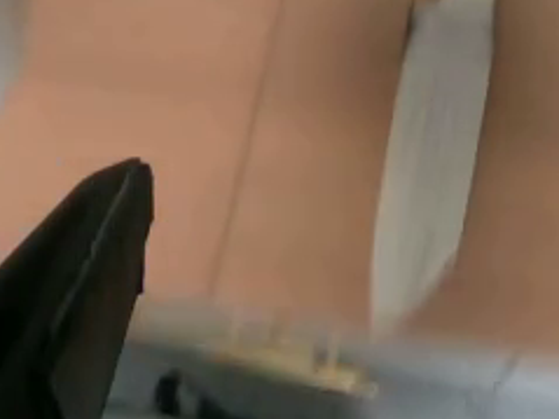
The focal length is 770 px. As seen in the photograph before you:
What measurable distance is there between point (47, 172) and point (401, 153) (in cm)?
18.4

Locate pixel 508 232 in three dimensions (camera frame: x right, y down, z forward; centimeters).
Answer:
(10.9, 1.1, 34.9)

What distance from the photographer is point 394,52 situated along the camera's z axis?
39.2cm

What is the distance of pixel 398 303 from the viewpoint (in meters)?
0.340

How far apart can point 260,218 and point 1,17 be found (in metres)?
0.179

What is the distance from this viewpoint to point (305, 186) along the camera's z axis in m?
0.380

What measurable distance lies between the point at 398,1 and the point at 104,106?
0.545 ft

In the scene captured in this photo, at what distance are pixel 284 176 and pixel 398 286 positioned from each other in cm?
8.4

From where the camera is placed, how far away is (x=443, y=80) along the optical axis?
0.364m

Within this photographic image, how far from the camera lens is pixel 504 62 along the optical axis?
14.80 inches

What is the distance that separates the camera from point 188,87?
1.352 ft

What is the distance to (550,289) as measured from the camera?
13.27 inches

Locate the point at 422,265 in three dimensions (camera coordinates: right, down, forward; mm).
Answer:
(66, 26, 342)

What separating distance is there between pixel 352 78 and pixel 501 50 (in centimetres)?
7.8

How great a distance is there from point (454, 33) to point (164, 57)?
0.513 ft

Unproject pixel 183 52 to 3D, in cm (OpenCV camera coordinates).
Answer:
(-5.0, -8.4, 42.0)

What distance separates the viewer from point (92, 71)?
42.8cm

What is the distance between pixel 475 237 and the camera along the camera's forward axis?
352 millimetres
